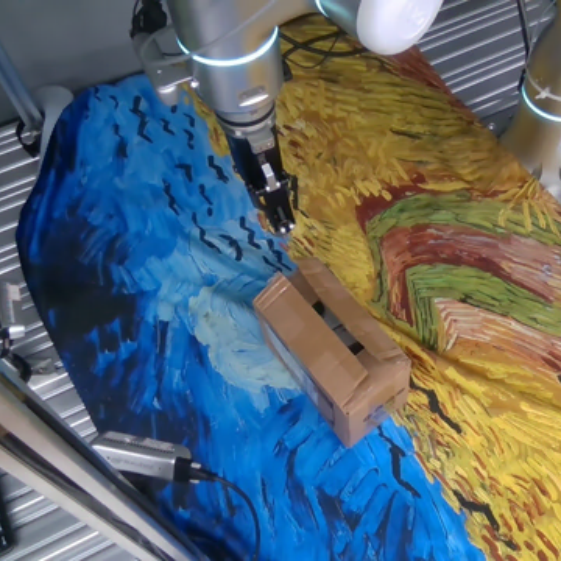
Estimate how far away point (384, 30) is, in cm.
64.2
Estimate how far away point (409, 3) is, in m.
0.635
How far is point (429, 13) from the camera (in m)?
0.666
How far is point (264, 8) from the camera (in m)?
0.670
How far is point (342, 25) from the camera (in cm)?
67.2
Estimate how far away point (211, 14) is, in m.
0.645
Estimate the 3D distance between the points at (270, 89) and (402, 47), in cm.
15.8
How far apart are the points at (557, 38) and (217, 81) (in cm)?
50.6
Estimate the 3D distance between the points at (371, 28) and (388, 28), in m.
0.016
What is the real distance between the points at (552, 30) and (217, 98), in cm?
50.5
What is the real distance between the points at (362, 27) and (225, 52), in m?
0.138
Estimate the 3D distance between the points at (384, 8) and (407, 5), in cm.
2.3
